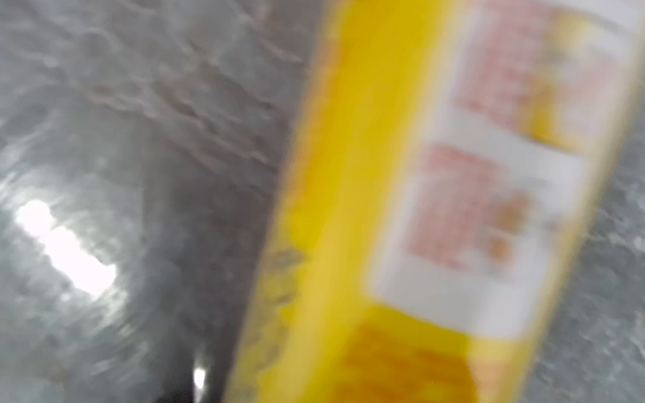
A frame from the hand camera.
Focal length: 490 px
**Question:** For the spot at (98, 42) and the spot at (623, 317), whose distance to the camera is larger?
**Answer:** It's the spot at (623, 317).

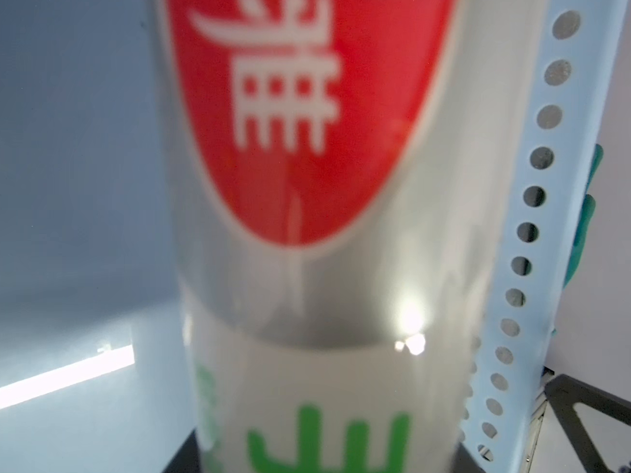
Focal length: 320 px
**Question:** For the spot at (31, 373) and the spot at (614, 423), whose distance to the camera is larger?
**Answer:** It's the spot at (614, 423).

